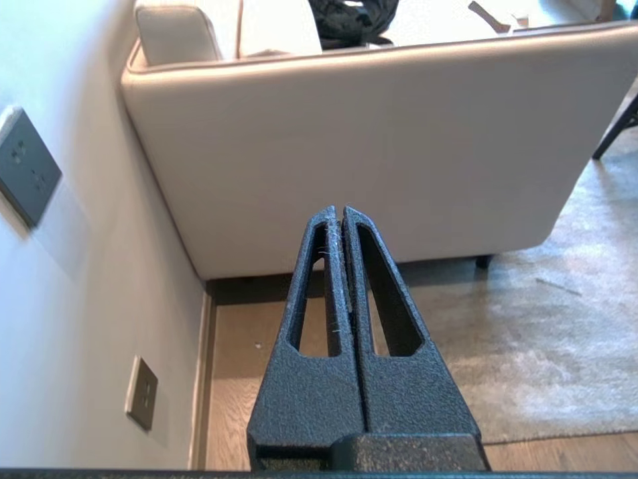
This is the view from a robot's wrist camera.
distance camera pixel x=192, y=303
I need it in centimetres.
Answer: 98.4
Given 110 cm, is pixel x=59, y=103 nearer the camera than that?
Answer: yes
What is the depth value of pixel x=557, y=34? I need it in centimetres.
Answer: 68.8
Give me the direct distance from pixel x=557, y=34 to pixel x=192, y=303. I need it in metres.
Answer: 0.857
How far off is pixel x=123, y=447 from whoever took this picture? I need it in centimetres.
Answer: 57.6
